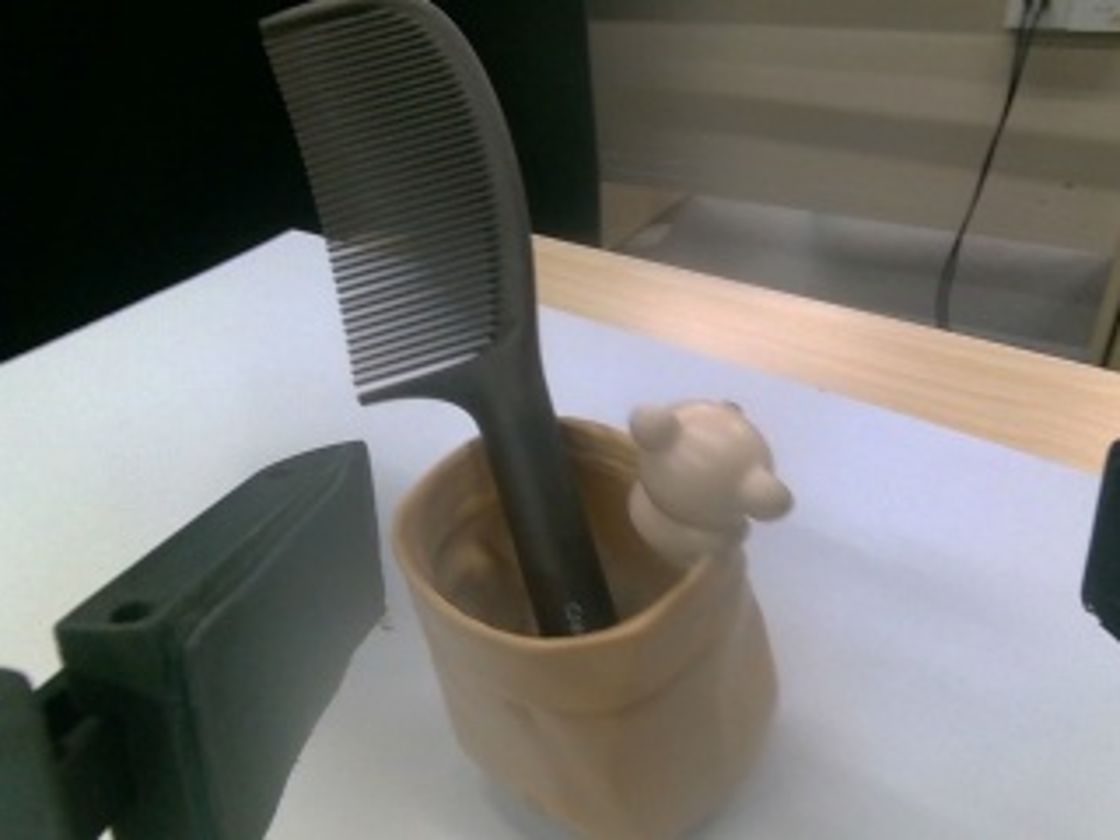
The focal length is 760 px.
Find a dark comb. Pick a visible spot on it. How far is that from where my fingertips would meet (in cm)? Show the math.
Where the fingertips would meet: pixel (723, 477), depth ≈ 11.2 cm
Dark comb: pixel (449, 299), depth ≈ 18.5 cm
Ahead = object depth - fingertip depth = 18.5 - 11.2 = 7.3 cm
Right of the fingertips ≈ -6.1 cm
Down from the fingertips ≈ -3.8 cm
Distance = √(ahead² + right² + down²) = √(7.3² + (-6.1)² + (-3.8)²) = 10.2 cm
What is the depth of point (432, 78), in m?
0.185
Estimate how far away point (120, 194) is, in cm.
70.8
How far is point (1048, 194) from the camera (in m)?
1.263
